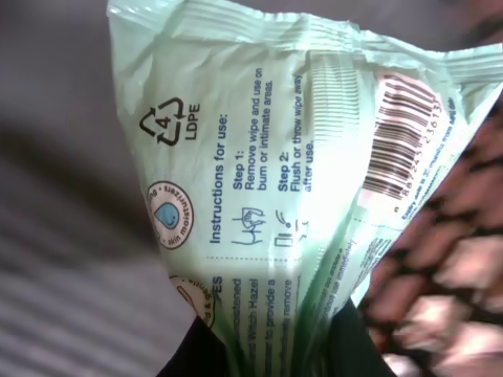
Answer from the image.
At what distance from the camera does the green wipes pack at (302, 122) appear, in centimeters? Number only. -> 7.9
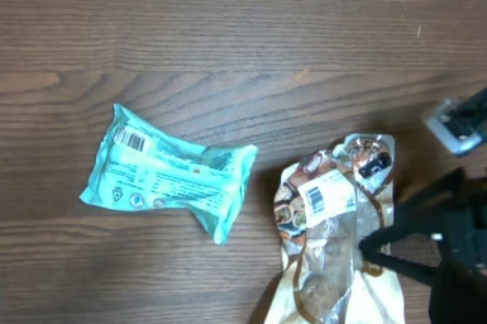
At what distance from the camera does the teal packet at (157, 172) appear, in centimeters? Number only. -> 32.7
